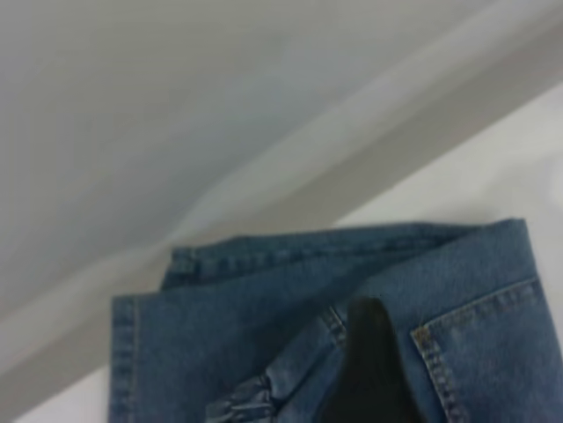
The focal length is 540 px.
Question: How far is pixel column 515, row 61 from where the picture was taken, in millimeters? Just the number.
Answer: 428

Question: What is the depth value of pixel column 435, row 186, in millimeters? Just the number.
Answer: 395

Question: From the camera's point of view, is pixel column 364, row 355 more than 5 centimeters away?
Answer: Yes

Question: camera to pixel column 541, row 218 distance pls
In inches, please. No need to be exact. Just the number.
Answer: 15

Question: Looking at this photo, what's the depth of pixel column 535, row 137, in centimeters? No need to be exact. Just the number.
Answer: 40

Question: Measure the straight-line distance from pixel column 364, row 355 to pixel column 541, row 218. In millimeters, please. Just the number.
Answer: 327

